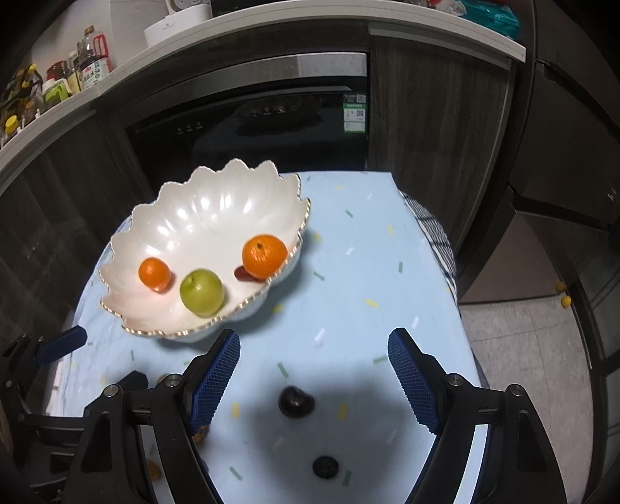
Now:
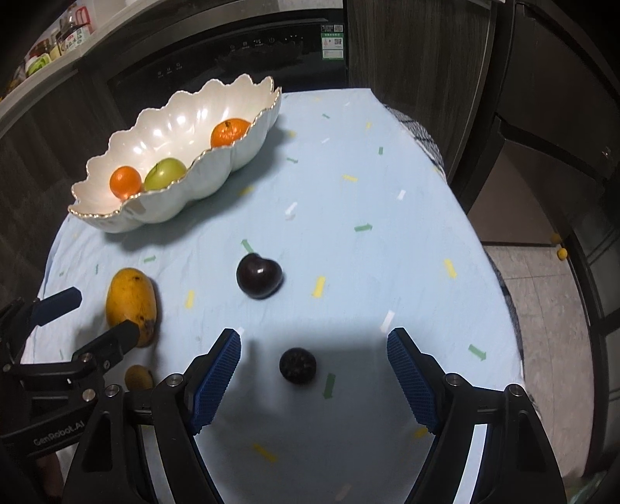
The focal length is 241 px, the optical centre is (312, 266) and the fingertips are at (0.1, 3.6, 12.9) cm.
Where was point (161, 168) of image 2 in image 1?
[197, 281]
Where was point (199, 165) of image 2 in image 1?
[242, 310]
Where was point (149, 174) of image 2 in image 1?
[184, 283]
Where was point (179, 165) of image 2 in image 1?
[214, 278]
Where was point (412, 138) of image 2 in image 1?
[429, 244]
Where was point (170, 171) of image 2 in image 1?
[207, 286]
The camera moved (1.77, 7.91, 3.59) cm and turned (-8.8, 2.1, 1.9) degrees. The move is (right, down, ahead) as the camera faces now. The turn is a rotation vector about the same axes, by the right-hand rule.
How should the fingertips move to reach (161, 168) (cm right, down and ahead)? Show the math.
Match in image 1: (197, 281)
Lens distortion: too large to triangulate
Depth ~ 17.5 cm
Right of the camera ~ -14.0 cm
Down from the camera ~ -9.0 cm
From the fingertips = (right, down, depth) - fingertips = (-14.0, -9.0, 17.5) - (0.1, 3.6, 12.9) = (-14.1, -12.6, 4.6) cm
Between the fingers? no
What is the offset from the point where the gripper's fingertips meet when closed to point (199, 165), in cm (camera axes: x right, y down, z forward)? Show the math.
Match in image 1: (242, 310)
Lens distortion: too large to triangulate
Depth ~ 14.5 cm
Right of the camera ~ -8.0 cm
Down from the camera ~ -7.1 cm
From the fingertips = (right, down, depth) - fingertips = (-8.0, -7.1, 14.5) - (0.1, 3.6, 12.9) = (-8.1, -10.7, 1.6) cm
Between the fingers? no
